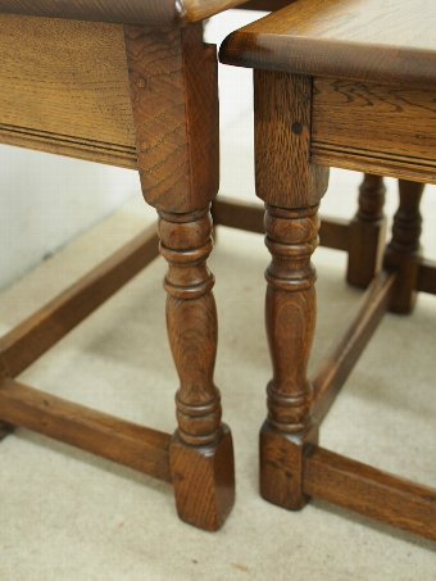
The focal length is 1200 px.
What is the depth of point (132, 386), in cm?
133.8
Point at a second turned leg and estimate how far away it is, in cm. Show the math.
Position in the image: (289, 275)
Edges: (285, 75), (289, 505)
Span in pixels = sqrt((289 - 285)**2 + (505 - 75)**2) = 430 px
Physical span ~ 36.7 cm
Distance = focal length * physical span / span in pixels = 1200 * 36.7 / 430 = 102.4 cm
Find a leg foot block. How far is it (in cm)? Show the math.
Position in the image: (203, 481)
Edges: (203, 448), (207, 530)
Span in pixels = sqrt((207 - 203)**2 + (530 - 448)**2) = 82 px
Physical span ~ 7.6 cm
Distance = focal length * physical span / span in pixels = 1200 * 7.6 / 82 = 111.2 cm
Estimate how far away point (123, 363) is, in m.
1.383
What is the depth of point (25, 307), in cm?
151.3
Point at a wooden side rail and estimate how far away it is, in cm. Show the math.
Position in the image: (352, 344)
Edges: (313, 414), (391, 273)
Span in pixels = sqrt((391 - 313)**2 + (414 - 273)**2) = 161 px
Physical span ~ 17.2 cm
Distance = focal length * physical span / span in pixels = 1200 * 17.2 / 161 = 128.2 cm
